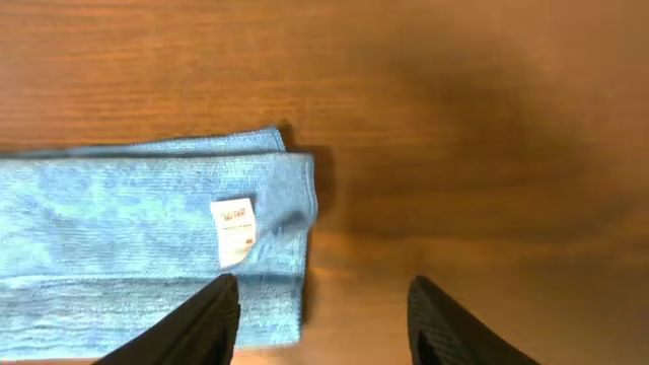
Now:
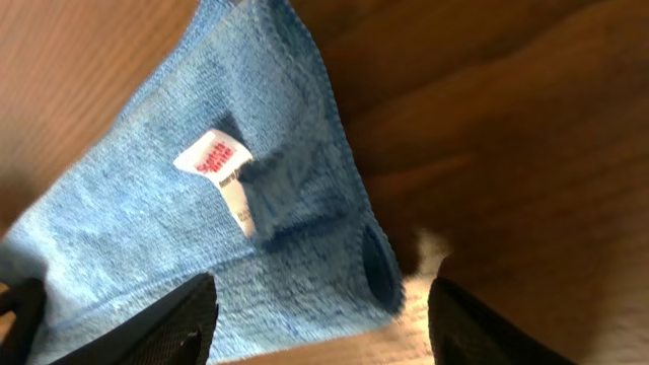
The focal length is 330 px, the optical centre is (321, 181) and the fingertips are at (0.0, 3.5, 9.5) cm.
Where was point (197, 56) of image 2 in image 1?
[256, 159]
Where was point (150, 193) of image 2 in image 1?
[159, 210]
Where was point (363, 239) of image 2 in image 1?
[300, 295]
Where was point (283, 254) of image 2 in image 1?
[245, 286]
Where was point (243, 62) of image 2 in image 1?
[285, 177]
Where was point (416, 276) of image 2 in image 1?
[307, 327]
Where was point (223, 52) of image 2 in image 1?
[272, 165]
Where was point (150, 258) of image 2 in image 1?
[116, 253]
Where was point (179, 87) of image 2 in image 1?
[235, 166]
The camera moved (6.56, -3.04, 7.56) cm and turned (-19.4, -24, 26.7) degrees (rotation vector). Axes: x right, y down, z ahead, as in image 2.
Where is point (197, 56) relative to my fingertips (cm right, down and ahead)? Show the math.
In image 1: (256, 159)
Lens distortion: small
Corrected for the turn = (256, 159) rotated by (19.4, 24, -26.7) degrees = (362, 44)
Parallax in x = 362 - 197 = 165 px
Pixels from centre = 362 - 321 = 41 px
Depth = (focal length · move right - pixels from centre · move ahead) / parallax = (330 · 6.56 - 41 · 7.56) / 165 = (2164.8 - 309.96) / 165 = 1854.84 / 165 = 11.2 cm
Right of the camera = (x - centre x) · depth / focal length = (197 - 321) · 11.2 / 330 = -4.2 cm
Down from the camera = (y - centre y) · depth / focal length = (56 - 181) · 11.2 / 330 = -4.2 cm
Offset = (right, down, depth) - fingertips = (-4.2, -4.2, 11.2) - (0.0, 3.5, 9.5) = (-4.2, -7.7, 1.7) cm
Is that point where the fingertips would close? no
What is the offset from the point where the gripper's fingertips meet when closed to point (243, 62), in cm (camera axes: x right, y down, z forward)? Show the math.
In image 1: (285, 177)
Lens distortion: small
Corrected for the turn = (285, 177) rotated by (19.4, 24, -26.7) degrees = (399, 45)
Parallax in x = 399 - 243 = 156 px
Pixels from centre = 399 - 321 = 78 px
Depth = (focal length · move right - pixels from centre · move ahead) / parallax = (330 · 6.56 - 78 · 7.56) / 156 = (2164.8 - 589.68) / 156 = 1575.12 / 156 = 10.1 cm
Right of the camera = (x - centre x) · depth / focal length = (243 - 321) · 10.1 / 330 = -2.4 cm
Down from the camera = (y - centre y) · depth / focal length = (62 - 181) · 10.1 / 330 = -3.6 cm
Offset = (right, down, depth) - fingertips = (-2.4, -3.6, 10.1) - (0.0, 3.5, 9.5) = (-2.4, -7.1, 0.6) cm
Is that point where the fingertips would close? no
